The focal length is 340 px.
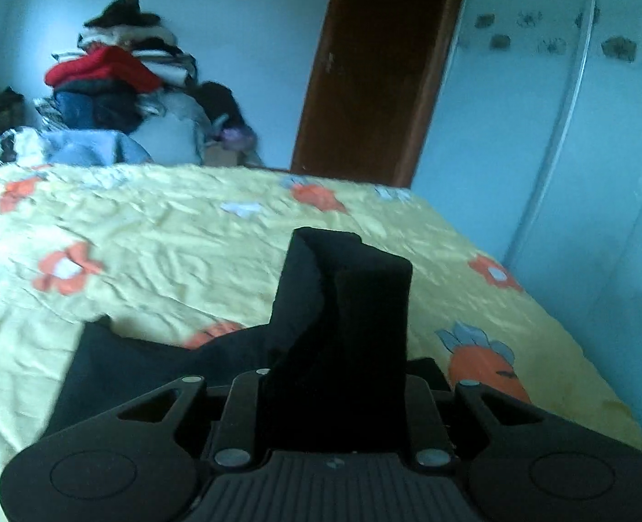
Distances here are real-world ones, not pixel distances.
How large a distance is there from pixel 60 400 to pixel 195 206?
0.360 metres

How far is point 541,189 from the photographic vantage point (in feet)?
2.550

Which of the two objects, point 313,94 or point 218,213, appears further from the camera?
point 313,94

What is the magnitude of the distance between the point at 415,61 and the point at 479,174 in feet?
5.497

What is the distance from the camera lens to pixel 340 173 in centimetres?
255.4

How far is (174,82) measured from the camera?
168.5cm

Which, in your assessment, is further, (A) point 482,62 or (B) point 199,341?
(A) point 482,62

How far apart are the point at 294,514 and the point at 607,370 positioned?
0.816 m

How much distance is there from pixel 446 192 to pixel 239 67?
5.547 feet

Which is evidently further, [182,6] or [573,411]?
[182,6]

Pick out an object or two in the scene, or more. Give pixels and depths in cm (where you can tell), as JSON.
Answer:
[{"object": "yellow flowered bedspread", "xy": [165, 242], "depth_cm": 37.9}, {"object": "black pants", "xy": [343, 320]}, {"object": "brown door", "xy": [375, 73], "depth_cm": 221.7}, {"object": "white wardrobe", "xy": [590, 155], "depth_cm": 60.8}]

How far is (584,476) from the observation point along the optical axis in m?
0.041

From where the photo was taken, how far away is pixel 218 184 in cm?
56.7

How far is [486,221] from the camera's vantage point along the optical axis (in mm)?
1013

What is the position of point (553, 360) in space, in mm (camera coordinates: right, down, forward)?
(275, 115, 322)

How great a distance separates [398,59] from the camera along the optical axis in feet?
7.160

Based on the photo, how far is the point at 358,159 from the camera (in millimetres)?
2535

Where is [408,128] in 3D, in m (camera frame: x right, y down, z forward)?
(0.680, -1.053, 2.484)
